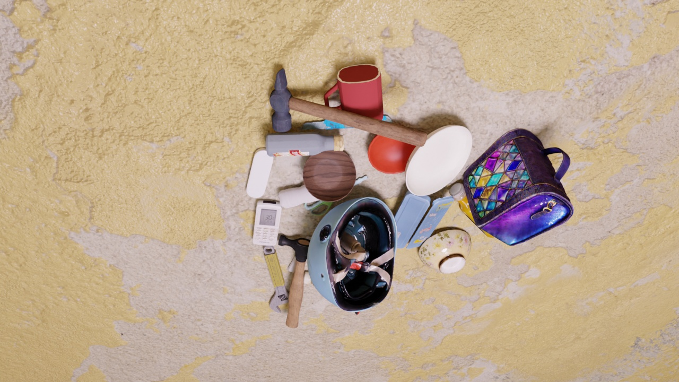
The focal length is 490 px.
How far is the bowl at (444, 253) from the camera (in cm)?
127.9
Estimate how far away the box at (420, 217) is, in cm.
119.8
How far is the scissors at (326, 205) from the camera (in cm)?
115.9
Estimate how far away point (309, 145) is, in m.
1.006
